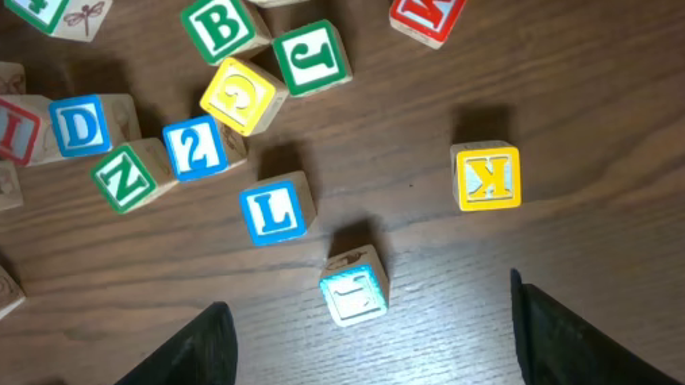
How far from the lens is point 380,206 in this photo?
0.254 metres

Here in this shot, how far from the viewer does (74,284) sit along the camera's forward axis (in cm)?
29.1

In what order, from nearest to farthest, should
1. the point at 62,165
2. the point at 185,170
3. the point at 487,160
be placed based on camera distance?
1. the point at 487,160
2. the point at 185,170
3. the point at 62,165

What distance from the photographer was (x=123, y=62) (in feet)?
0.836

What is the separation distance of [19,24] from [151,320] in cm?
19.5

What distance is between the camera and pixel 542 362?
82 mm

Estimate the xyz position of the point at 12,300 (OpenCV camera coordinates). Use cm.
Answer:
(-20.9, 6.8, 28.9)

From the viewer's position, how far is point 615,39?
0.218 metres

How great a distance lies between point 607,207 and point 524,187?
0.154ft

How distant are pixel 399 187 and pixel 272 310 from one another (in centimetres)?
11.1

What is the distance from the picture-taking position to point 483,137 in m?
0.237

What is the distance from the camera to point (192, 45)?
0.247 metres

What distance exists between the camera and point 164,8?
245 millimetres

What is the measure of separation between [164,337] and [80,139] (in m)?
0.135

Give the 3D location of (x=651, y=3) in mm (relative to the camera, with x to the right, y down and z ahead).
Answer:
(159, -97, 212)

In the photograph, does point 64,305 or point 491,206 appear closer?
point 491,206

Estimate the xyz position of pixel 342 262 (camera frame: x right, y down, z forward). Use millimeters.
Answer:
(0, 39, 246)

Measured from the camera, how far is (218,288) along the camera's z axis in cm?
27.9

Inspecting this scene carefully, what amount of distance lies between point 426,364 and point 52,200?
25.4 cm

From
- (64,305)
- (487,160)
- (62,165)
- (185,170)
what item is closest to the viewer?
(487,160)

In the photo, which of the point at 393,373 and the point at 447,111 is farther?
the point at 393,373

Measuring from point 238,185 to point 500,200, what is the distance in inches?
5.82

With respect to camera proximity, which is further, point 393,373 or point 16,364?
point 16,364
